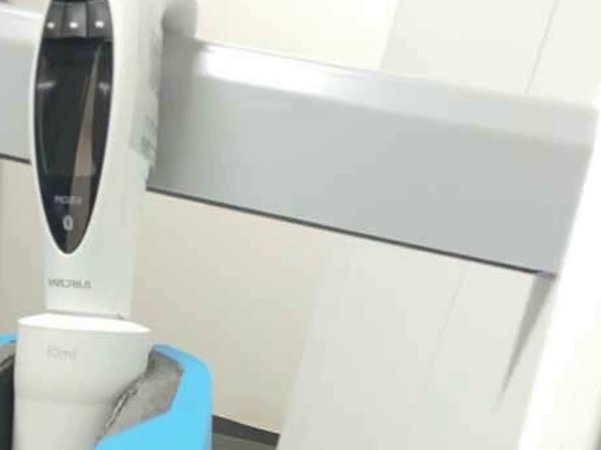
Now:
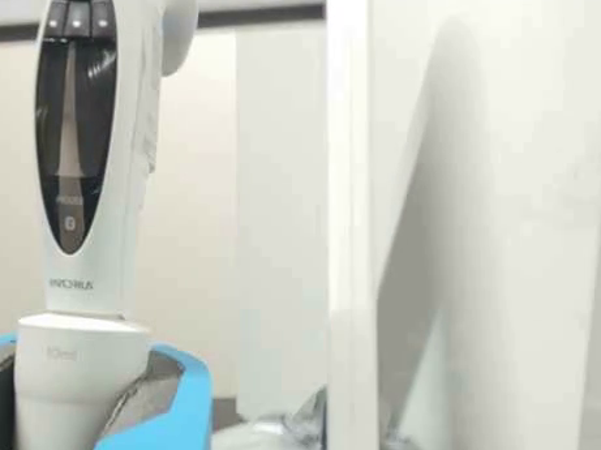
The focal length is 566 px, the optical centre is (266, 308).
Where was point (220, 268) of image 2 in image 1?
[281, 274]
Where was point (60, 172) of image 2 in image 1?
moved
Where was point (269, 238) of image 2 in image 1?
[354, 354]
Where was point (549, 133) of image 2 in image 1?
out of view
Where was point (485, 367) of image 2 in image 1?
out of view
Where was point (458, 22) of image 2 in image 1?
out of view
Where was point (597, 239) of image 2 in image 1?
out of view
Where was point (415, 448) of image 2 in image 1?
out of view
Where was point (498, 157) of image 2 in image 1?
out of view
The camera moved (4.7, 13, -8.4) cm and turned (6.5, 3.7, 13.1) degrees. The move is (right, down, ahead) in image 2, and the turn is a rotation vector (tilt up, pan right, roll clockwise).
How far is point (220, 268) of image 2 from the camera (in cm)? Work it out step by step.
Same point in image 1: (281, 274)
Lens distortion: small
Corrected for the turn = (281, 274) rotated by (-6.5, -3.7, -13.1) degrees = (244, 339)
Parallax in y = 339 - 268 = 71 px
Pixels from centre = 339 - 308 = 31 px
Depth = (focal length * move down - pixels from centre * move ahead) / parallax = (566 * 13 - 31 * (-8.4)) / 71 = (7358 - (-260.4)) / 71 = 7618.4 / 71 = 107.3 cm
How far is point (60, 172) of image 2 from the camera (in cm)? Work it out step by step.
Same point in image 1: it moved, so can't triangulate
Estimated depth ≈ 11.1 cm
